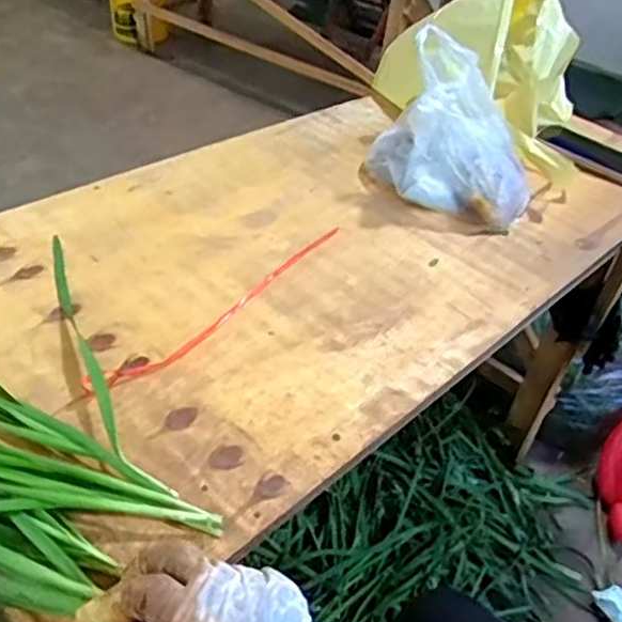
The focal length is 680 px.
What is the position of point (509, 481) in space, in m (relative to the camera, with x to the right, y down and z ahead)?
(0.357, 0.307, 1.233)

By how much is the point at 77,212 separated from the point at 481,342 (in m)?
0.44

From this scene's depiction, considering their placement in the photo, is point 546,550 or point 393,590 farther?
point 546,550

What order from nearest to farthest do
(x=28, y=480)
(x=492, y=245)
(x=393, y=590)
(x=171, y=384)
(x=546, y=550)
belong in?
1. (x=28, y=480)
2. (x=171, y=384)
3. (x=492, y=245)
4. (x=393, y=590)
5. (x=546, y=550)

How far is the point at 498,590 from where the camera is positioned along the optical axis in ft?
3.52

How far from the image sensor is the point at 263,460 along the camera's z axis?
1.652 ft

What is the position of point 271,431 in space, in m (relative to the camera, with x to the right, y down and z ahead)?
(-0.030, 0.092, 0.526)

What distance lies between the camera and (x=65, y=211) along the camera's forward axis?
0.73 meters

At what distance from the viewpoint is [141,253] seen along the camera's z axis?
0.68m

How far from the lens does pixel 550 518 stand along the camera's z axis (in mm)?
1203

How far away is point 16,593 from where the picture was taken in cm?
38.5

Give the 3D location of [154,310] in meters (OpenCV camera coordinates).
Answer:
(-0.141, -0.001, 0.618)

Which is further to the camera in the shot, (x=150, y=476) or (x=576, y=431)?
(x=576, y=431)

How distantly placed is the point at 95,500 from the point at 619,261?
72.4 centimetres

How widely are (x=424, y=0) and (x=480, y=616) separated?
2.13 metres

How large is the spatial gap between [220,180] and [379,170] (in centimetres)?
19.5

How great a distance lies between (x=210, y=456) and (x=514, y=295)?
363mm

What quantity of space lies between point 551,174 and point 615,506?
67.7 cm

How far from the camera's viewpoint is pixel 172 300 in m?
0.63

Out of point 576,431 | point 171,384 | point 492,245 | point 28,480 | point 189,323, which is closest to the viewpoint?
point 28,480

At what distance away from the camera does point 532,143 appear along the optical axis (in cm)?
85.4

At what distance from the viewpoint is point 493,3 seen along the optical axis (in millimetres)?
958
